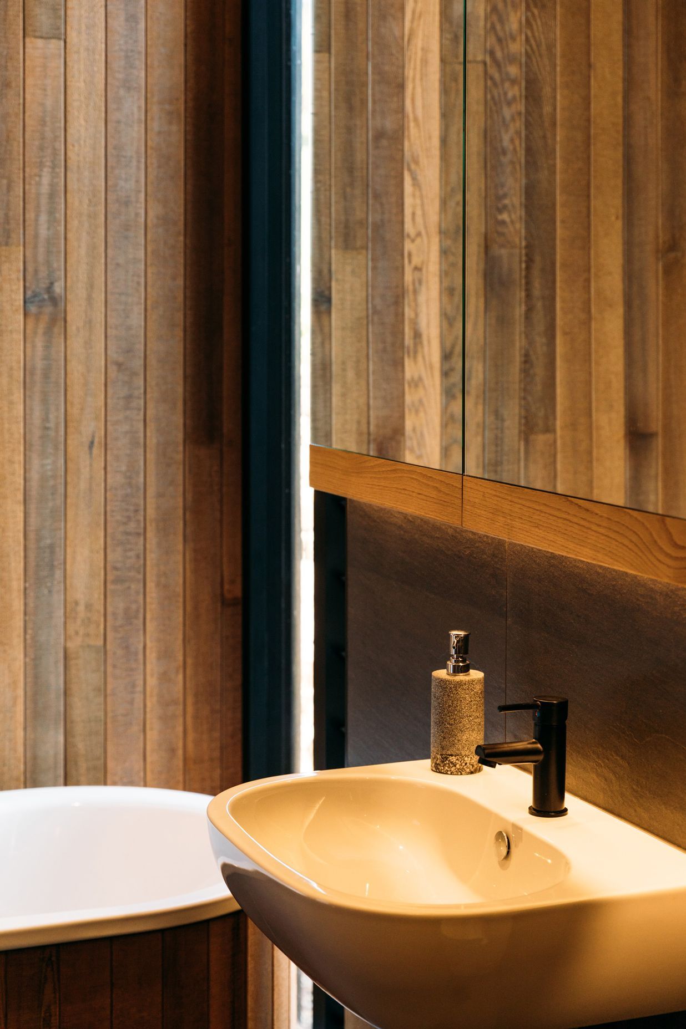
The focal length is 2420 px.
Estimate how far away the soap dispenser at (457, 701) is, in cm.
304.7
